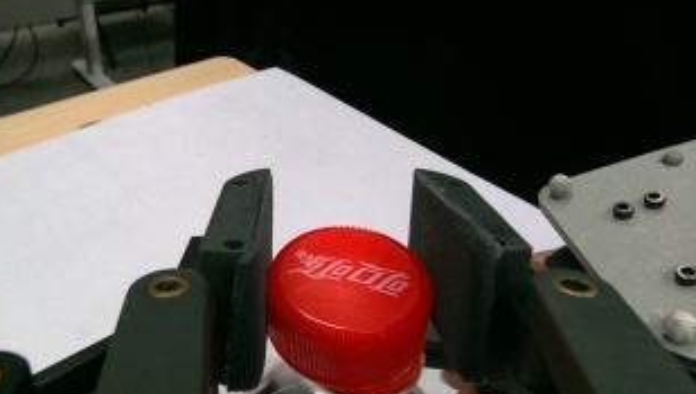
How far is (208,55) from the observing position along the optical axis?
144.4 centimetres

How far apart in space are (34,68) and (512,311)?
1.99m

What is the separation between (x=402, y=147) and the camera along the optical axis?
555 millimetres

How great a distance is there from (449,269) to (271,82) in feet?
1.85

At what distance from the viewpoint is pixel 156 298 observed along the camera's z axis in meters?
0.07

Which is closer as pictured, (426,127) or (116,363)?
(116,363)

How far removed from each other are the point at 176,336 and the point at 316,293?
1.29 inches

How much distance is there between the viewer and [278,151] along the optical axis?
50.3 cm

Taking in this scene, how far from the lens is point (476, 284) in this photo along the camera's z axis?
82 millimetres

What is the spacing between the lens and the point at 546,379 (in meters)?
0.07

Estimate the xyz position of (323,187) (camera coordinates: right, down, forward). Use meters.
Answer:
(-0.025, -0.009, 0.471)

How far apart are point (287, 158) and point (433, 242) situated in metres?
0.41

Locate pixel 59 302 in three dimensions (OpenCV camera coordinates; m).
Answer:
(-0.199, 0.073, 0.319)

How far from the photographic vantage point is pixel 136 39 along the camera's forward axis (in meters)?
1.98

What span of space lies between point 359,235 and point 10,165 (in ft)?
1.43

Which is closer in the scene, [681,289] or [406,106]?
[681,289]

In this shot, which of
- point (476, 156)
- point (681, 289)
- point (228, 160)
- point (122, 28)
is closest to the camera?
point (681, 289)

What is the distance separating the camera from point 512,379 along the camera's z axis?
80mm

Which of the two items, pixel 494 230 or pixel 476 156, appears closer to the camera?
pixel 494 230

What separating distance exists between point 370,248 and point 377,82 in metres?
1.05

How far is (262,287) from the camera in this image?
3.27 inches

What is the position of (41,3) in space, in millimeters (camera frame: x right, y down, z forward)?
(-981, -622, 1495)

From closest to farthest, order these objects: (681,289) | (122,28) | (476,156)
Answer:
(681,289) → (476,156) → (122,28)
